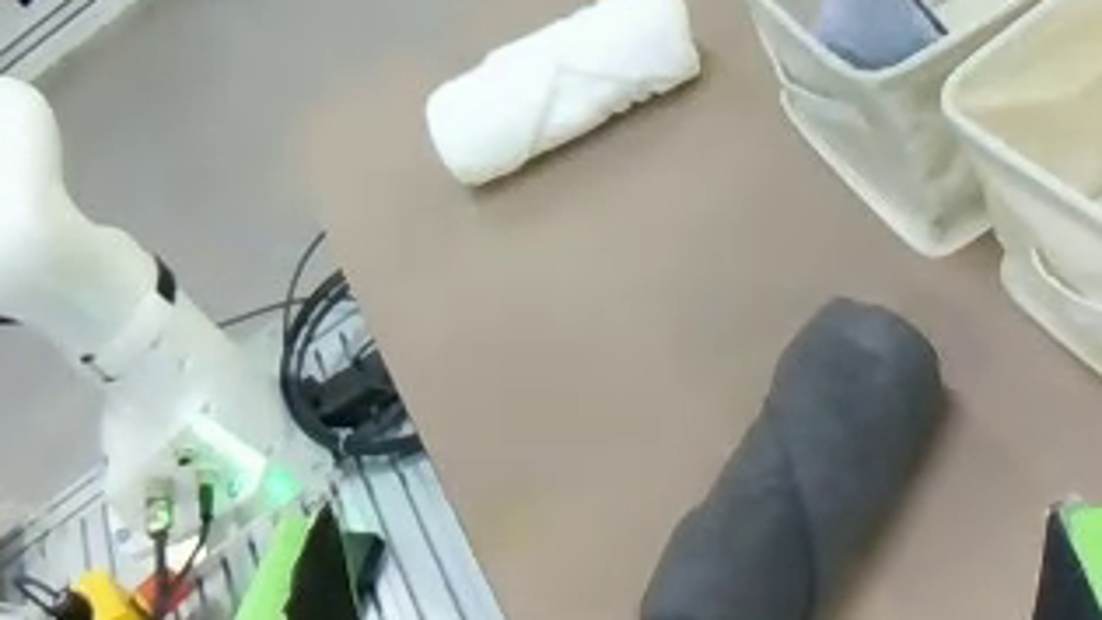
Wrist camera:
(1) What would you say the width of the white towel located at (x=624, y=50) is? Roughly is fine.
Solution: about 3 in
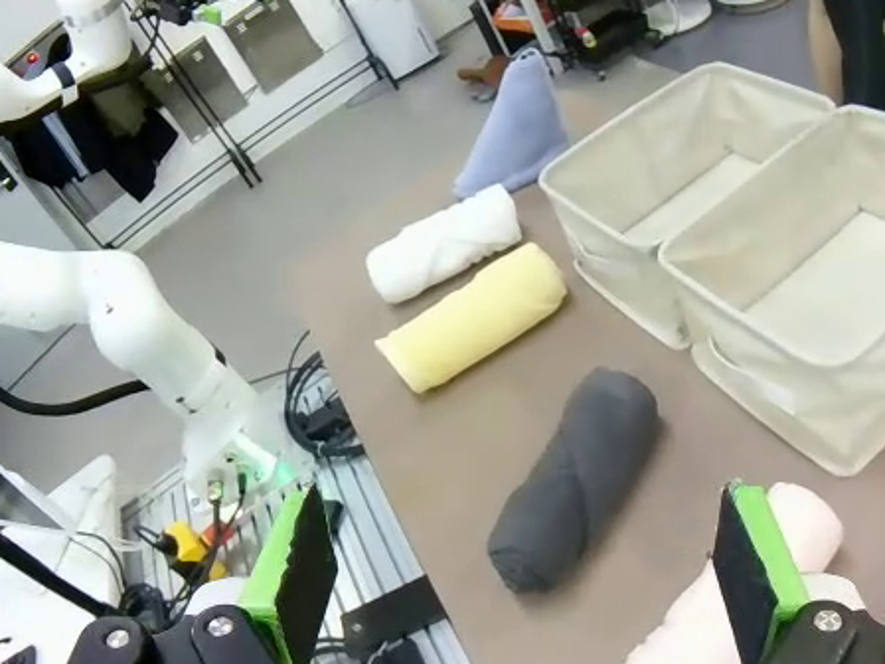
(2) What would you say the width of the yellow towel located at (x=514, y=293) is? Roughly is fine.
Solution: about 3 in
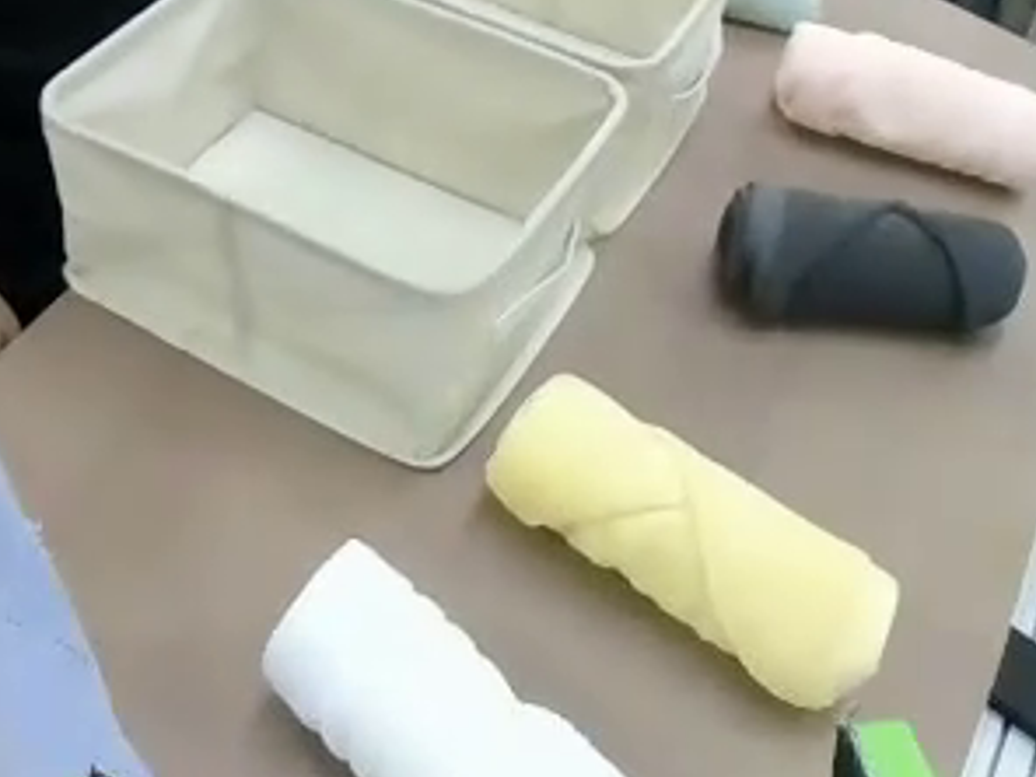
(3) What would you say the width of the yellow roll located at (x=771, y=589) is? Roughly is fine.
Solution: about 3 in
